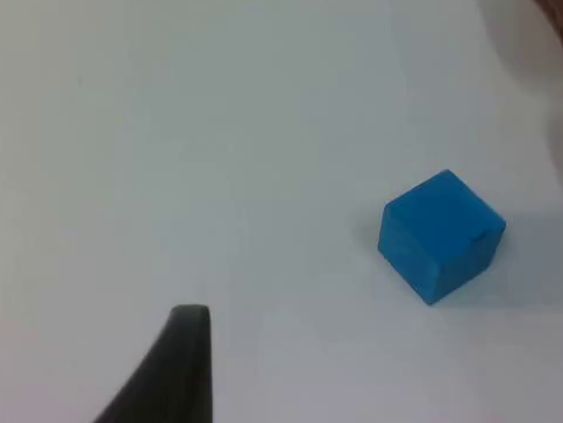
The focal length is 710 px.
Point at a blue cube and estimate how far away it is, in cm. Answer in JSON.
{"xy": [441, 234], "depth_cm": 40.2}
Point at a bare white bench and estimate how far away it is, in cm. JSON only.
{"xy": [144, 97], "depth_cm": 55.4}
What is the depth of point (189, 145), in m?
0.52
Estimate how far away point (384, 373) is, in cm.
40.1
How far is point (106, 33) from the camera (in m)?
0.61
